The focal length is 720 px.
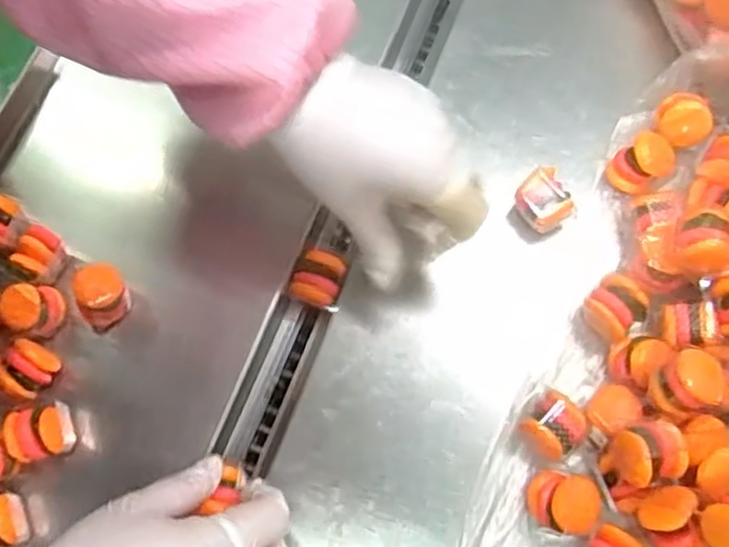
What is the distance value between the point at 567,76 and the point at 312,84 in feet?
0.73

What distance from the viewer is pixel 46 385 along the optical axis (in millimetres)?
430

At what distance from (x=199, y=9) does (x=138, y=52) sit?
0.131 feet

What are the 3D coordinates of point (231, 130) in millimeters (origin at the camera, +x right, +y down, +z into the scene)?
(-64, -69, 348)

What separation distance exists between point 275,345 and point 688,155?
0.28 metres

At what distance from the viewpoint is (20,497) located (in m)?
0.41

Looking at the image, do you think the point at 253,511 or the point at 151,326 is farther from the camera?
the point at 151,326

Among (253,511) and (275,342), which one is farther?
(275,342)

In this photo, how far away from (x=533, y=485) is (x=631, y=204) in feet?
0.59

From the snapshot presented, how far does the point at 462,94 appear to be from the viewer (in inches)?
19.11

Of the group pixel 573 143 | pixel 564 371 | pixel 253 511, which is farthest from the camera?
pixel 573 143

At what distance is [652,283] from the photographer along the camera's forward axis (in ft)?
1.35

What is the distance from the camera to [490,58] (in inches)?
19.43

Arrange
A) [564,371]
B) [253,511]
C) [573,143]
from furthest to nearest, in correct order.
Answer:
[573,143] → [564,371] → [253,511]

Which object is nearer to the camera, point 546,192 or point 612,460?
point 612,460

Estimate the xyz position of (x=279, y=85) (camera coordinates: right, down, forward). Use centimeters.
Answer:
(-3.8, -8.3, 32.0)

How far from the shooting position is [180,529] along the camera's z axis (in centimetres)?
33.2

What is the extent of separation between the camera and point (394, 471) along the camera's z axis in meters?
0.41

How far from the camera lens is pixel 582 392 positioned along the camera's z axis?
0.42 metres

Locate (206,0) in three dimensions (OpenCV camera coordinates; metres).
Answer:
(-0.070, -0.121, 0.322)

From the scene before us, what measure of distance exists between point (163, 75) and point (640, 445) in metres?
0.29

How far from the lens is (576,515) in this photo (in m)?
0.37

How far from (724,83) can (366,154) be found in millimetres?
236
